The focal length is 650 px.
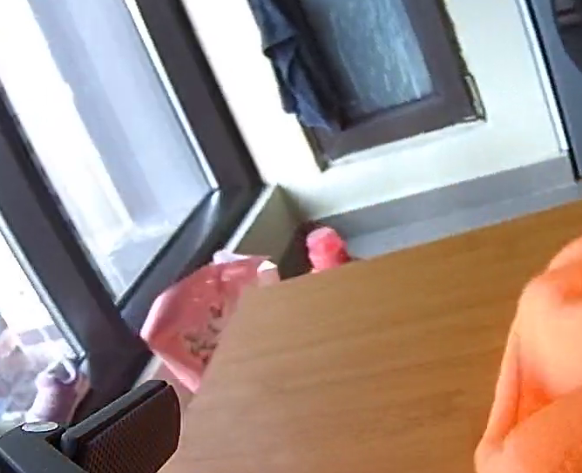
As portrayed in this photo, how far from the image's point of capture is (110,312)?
3.710 feet

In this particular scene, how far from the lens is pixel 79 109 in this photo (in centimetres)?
175.9

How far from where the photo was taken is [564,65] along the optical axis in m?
1.342

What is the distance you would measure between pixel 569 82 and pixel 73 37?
4.223ft

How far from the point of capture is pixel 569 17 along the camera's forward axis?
128.6cm

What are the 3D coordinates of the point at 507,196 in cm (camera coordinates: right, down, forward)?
(54.5, -10.2, 157.6)

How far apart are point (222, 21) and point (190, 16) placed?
92 millimetres

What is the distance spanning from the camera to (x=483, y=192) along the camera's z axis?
1.606 m

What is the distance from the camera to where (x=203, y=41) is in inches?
64.25

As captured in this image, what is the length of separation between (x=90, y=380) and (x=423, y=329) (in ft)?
2.714

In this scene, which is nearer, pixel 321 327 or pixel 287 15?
pixel 321 327

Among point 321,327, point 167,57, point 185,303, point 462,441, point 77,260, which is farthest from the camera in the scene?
point 167,57

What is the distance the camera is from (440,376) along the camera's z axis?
0.305m

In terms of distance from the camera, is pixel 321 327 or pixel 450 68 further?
pixel 450 68

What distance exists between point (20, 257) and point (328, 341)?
0.835 m

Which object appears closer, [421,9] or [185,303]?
[185,303]

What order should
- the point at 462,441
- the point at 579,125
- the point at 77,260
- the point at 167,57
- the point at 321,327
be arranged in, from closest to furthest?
1. the point at 462,441
2. the point at 321,327
3. the point at 77,260
4. the point at 579,125
5. the point at 167,57

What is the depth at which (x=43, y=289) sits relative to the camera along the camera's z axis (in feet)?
3.552

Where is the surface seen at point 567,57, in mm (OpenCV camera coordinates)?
(615, -409, 1331)

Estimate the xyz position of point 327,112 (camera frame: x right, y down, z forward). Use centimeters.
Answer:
(8.7, -30.9, 160.4)

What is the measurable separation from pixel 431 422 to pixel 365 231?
4.857 ft

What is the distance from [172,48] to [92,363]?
86.4 cm

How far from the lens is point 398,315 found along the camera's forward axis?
1.200 feet
